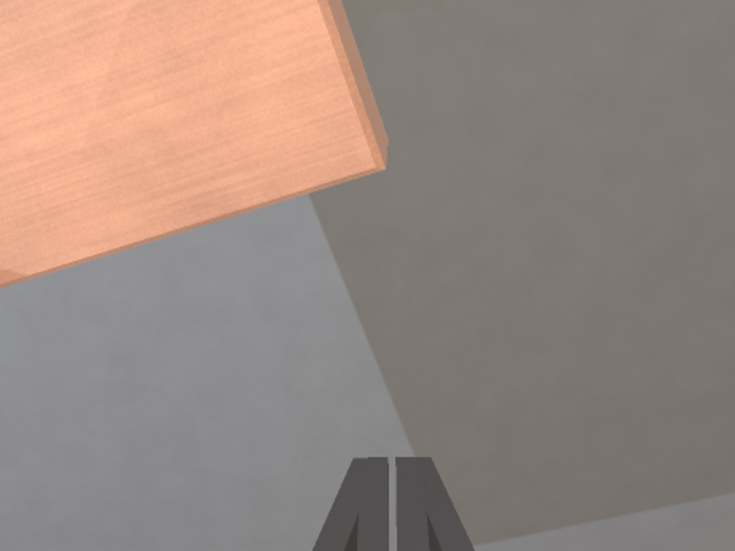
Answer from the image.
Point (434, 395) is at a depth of 122.3 cm.
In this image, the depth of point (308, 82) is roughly 18.6 cm.
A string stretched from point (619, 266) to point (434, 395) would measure 35.5 cm.
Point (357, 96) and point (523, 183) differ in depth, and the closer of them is point (357, 96).
